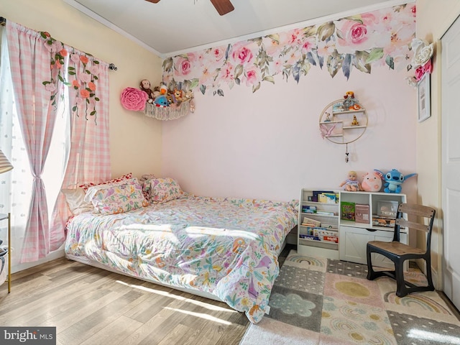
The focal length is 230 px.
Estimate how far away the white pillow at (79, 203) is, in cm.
246.3
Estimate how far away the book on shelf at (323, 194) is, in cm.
279.8
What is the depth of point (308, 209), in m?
2.79
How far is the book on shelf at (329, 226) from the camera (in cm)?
270.5
